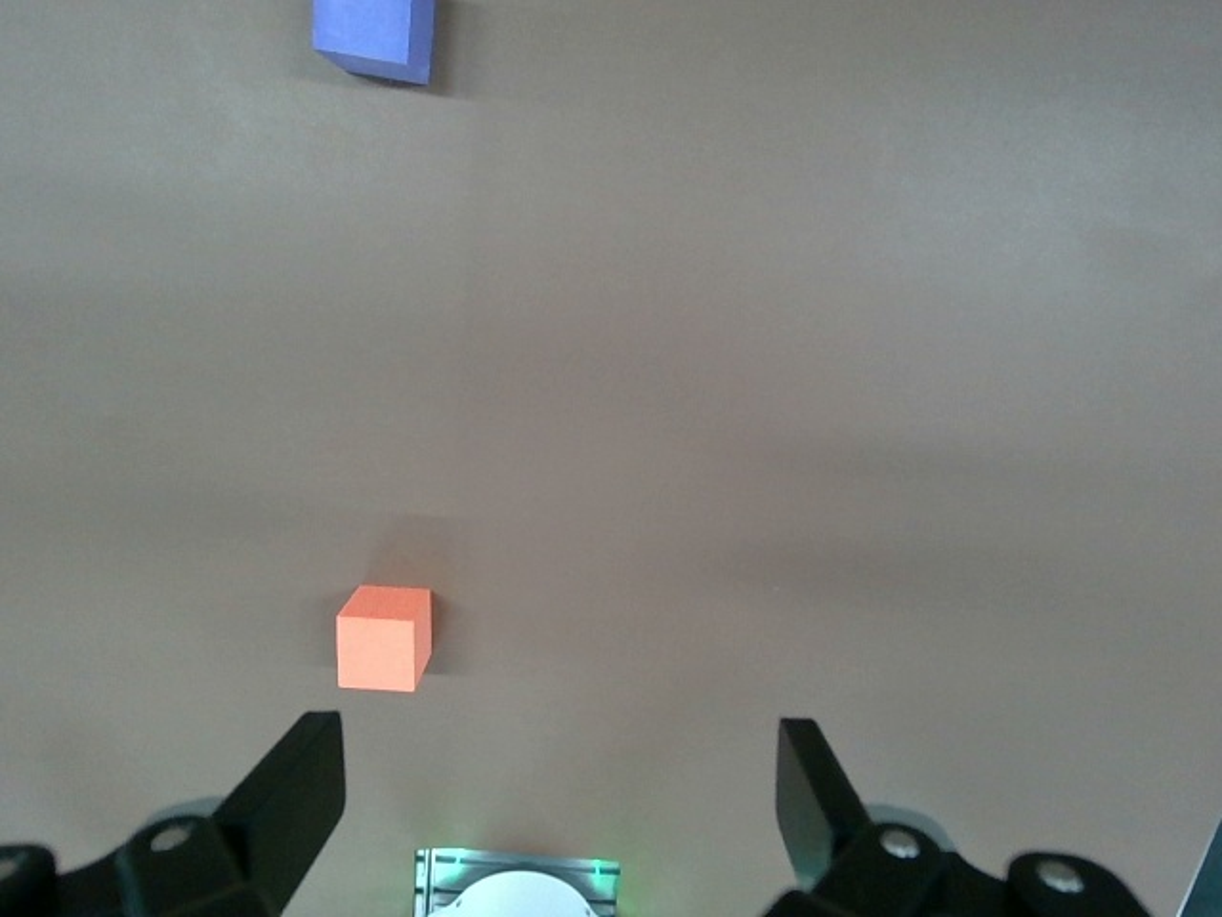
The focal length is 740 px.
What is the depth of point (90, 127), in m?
0.52
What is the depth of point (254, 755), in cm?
66.6
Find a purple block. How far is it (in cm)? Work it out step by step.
Pixel: (377, 35)
Edges: (312, 43), (432, 43)
Size in the image = 432 - 312 = 120 px
Physical size ~ 7.8 cm
Depth = focal length * physical size / size in the image = 740 * 7.8 / 120 = 48.1 cm
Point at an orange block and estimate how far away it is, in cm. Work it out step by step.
Pixel: (384, 637)
Edges: (382, 689), (386, 584)
Size in the image = sqrt((386 - 382)**2 + (689 - 584)**2) = 105 px
Physical size ~ 8.5 cm
Depth = focal length * physical size / size in the image = 740 * 8.5 / 105 = 59.9 cm
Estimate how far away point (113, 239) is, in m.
0.54
